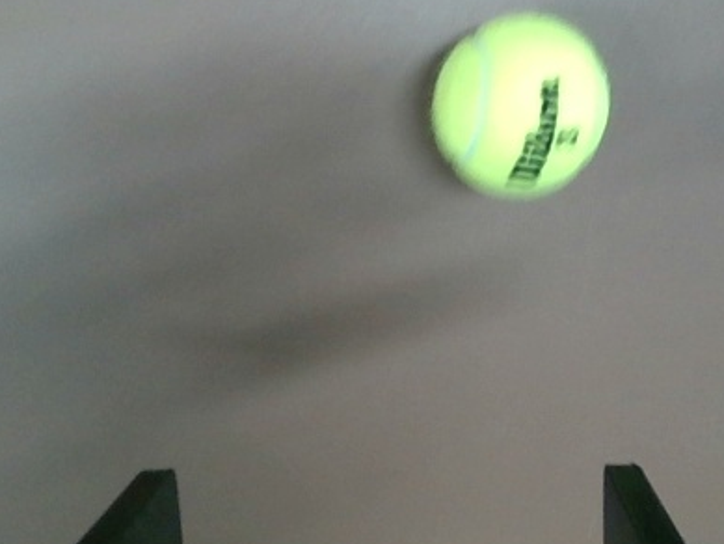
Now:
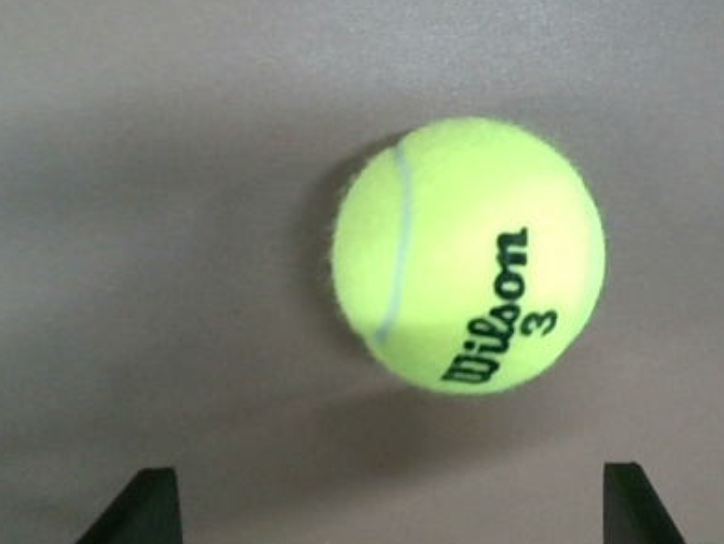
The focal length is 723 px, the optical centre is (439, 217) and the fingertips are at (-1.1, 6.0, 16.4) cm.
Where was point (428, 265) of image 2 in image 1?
[499, 104]
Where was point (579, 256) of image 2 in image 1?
[592, 95]
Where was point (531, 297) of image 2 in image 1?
[562, 119]
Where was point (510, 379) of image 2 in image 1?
[548, 182]
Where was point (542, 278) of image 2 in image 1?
[568, 108]
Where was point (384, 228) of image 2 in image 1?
[470, 86]
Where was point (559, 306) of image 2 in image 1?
[579, 126]
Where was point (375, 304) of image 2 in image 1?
[466, 133]
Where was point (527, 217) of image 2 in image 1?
[560, 69]
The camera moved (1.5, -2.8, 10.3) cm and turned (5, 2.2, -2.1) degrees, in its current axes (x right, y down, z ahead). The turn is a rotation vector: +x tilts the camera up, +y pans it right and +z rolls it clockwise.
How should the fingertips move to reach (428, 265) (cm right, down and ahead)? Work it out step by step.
Match in image 1: (499, 104)
Lens distortion: small
With the camera's turn undone = (499, 104) rotated by (-5, -2.2, 2.1) degrees = (474, 170)
Disparity in y = 170 - 265 = -95 px
Pixels from centre = 170 - 217 = -47 px
Depth = (focal length × move down - pixels from centre × move ahead) / disparity = (723 × (-2.8) - (-47) × 10.3) / (-95) = (-2024.4 - (-484.1)) / (-95) = -1540.3 / (-95) = 16.2 cm
Right of the camera = (x - centre x) × depth / focal length = (428 - 439) × 16.2 / 723 = -0.2 cm
Down from the camera = (y - centre y) × depth / focal length = (265 - 217) × 16.2 / 723 = 1.1 cm
Offset = (right, down, depth) - fingertips = (-0.2, 1.1, 16.2) - (-1.1, 6.0, 16.4) = (0.9, -4.9, -0.2) cm
If I closed now, would that point be between the fingertips? no
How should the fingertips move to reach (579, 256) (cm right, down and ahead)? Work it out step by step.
Match in image 1: (592, 95)
Lens distortion: small
With the camera's turn undone = (592, 95) rotated by (-5, -2.2, 2.1) degrees = (565, 165)
Disparity in y = 165 - 256 = -91 px
Pixels from centre = 165 - 217 = -52 px
Depth = (focal length × move down - pixels from centre × move ahead) / disparity = (723 × (-2.8) - (-52) × 10.3) / (-91) = (-2024.4 - (-535.6)) / (-91) = -1488.8 / (-91) = 16.4 cm
Right of the camera = (x - centre x) × depth / focal length = (579 - 439) × 16.4 / 723 = 3.2 cm
Down from the camera = (y - centre y) × depth / focal length = (256 - 217) × 16.4 / 723 = 0.9 cm
Offset = (right, down, depth) - fingertips = (3.2, 0.9, 16.4) - (-1.1, 6.0, 16.4) = (4.3, -5.1, 0.0) cm
If I closed now, would that point be between the fingertips? no
